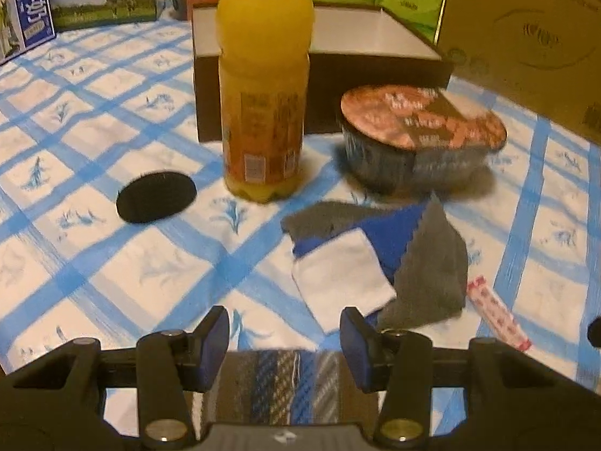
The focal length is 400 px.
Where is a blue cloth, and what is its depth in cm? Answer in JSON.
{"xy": [395, 229], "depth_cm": 36.2}
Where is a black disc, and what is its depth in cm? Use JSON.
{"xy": [155, 196], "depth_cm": 41.7}
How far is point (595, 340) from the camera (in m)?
0.181
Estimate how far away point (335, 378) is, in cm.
27.1
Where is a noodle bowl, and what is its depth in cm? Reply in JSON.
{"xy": [421, 139], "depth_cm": 38.4}
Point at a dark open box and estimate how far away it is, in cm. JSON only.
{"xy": [321, 59], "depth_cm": 44.6}
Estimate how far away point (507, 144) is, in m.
0.549
